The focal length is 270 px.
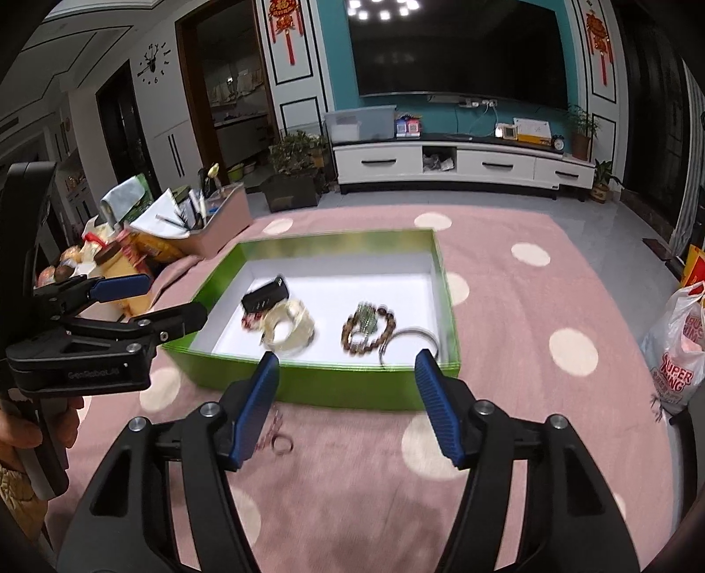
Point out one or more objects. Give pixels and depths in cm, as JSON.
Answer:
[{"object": "green box", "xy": [335, 390], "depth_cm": 20.7}]

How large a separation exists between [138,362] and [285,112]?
230.1 centimetres

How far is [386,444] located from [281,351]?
15.0cm

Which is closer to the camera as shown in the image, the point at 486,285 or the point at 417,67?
the point at 486,285

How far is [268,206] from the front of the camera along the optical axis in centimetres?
201.4

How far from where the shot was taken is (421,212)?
1.757ft

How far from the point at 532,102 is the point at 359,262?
2.142m

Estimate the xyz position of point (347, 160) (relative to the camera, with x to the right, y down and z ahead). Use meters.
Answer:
(-0.007, -0.869, 1.739)

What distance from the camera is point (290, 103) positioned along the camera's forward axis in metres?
1.775

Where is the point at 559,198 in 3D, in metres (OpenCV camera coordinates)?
(1.671, -0.697, 1.577)

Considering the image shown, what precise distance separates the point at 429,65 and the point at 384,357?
205.5 cm

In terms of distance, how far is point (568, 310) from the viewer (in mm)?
270

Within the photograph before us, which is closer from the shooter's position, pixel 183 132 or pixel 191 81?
pixel 191 81

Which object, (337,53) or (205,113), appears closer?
(337,53)

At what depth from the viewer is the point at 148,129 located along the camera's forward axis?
79.32 inches

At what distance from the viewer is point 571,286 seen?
11.86 inches

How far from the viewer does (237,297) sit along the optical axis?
1.222ft

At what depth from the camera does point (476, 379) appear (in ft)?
0.764
